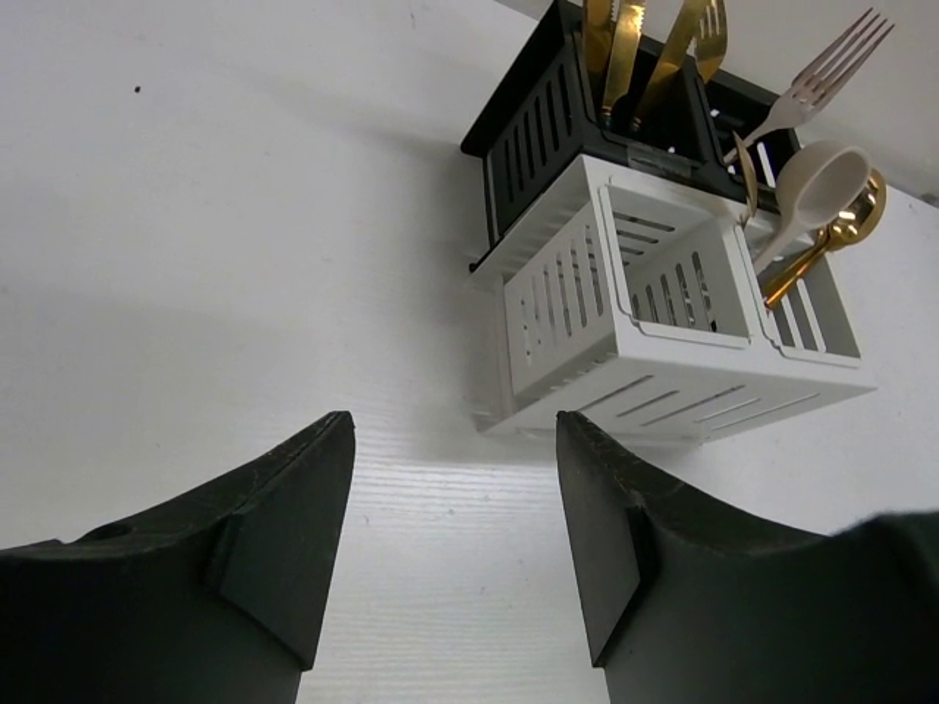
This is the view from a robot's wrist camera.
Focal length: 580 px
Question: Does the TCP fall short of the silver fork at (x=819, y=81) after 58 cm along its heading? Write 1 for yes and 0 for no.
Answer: 0

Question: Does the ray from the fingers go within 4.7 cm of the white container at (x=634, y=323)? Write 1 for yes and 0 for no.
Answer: 0

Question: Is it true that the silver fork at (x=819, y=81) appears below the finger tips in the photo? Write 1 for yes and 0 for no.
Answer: 0.

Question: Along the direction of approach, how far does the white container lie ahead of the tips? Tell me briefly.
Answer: 8.7 cm ahead.

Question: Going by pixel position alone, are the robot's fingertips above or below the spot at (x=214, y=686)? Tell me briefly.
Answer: The robot's fingertips appear above the spot at (x=214, y=686) in the photo.

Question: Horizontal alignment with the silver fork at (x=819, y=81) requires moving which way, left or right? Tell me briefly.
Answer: Confirmed: right.

